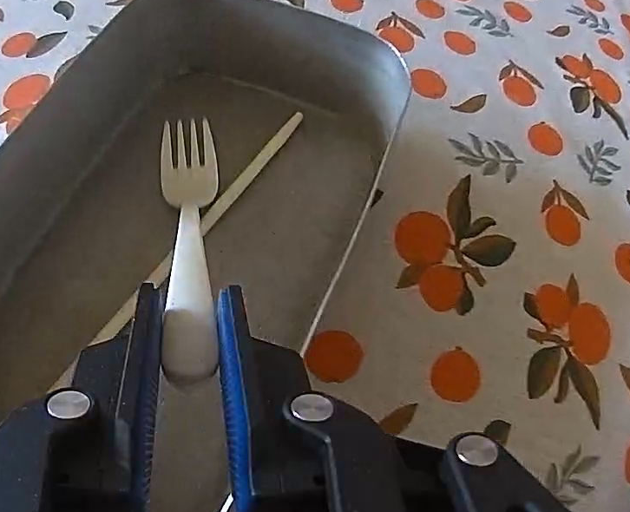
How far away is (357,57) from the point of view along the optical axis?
0.21 m

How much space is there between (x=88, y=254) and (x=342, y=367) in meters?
0.11

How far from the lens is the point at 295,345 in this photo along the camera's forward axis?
0.643 feet

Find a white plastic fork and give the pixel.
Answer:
[188, 183]

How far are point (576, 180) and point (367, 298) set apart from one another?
132 millimetres

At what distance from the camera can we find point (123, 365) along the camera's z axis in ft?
0.30

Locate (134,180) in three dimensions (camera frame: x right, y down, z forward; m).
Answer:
(-0.077, -0.032, 0.219)

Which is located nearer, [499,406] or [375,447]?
[375,447]

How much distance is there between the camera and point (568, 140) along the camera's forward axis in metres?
0.26

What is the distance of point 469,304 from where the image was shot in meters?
0.21

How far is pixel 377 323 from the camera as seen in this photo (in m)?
0.20

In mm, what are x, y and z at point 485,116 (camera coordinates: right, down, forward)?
(91, -67, 261)

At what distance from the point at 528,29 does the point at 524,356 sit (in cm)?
20.9

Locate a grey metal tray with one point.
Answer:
(365, 181)

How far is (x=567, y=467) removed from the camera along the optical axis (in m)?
0.19

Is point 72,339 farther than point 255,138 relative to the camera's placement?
No

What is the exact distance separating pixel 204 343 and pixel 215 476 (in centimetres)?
8.4

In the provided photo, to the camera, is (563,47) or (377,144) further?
(563,47)

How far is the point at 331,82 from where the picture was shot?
0.23 m
